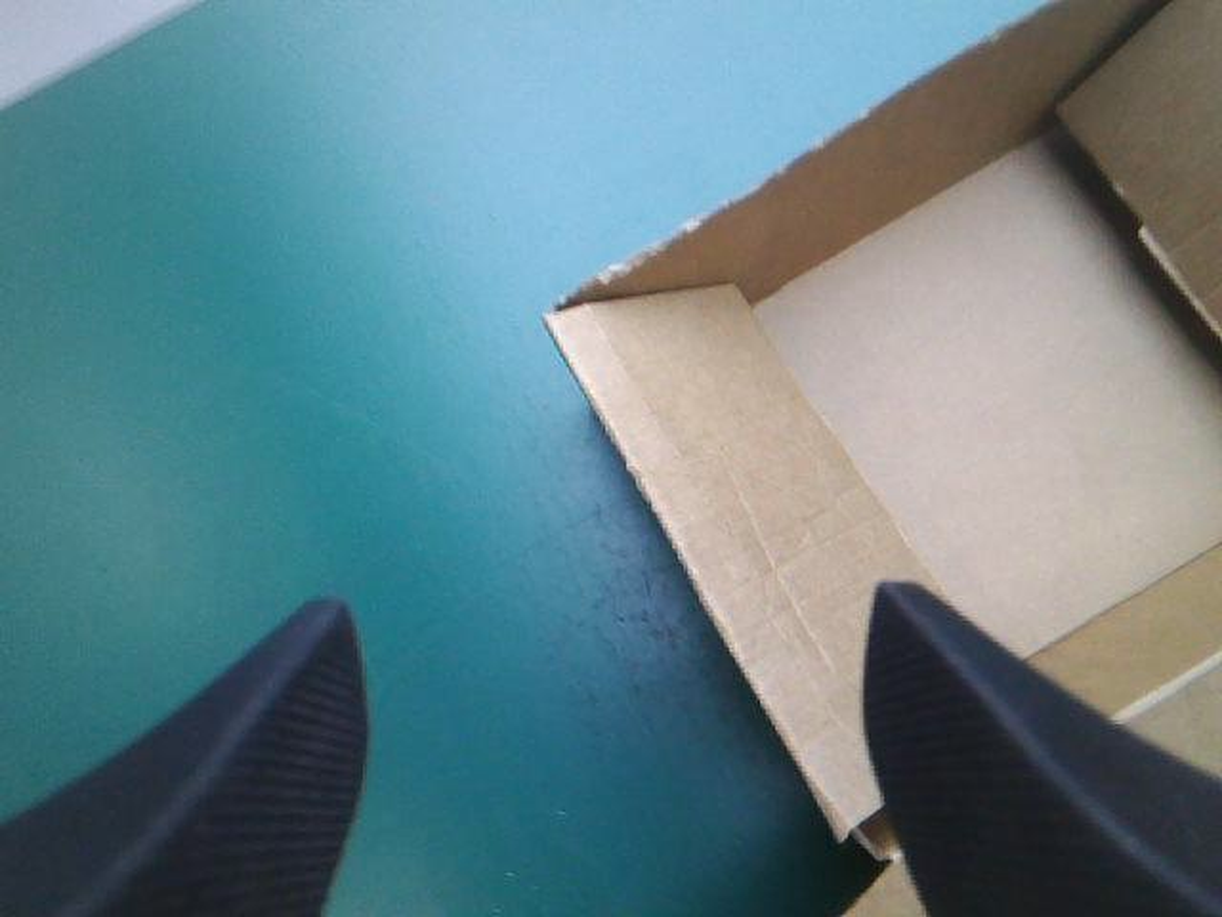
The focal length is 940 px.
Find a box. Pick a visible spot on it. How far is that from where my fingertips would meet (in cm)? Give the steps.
Where the fingertips would meet: at (615, 659), depth ≈ 12.0 cm
Box: at (927, 362), depth ≈ 39.0 cm
Forward = object depth - fingertip depth = 39.0 - 12.0 = 27.0 cm
Right of the fingertips ≈ 13.2 cm
Down from the fingertips ≈ -5.2 cm
Straight-line distance = √(forward² + right² + down²) = √(27.0² + 13.2² + (-5.2)²) = 30.5 cm
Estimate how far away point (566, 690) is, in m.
0.38
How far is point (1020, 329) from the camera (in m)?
0.39
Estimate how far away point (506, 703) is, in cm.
38.4
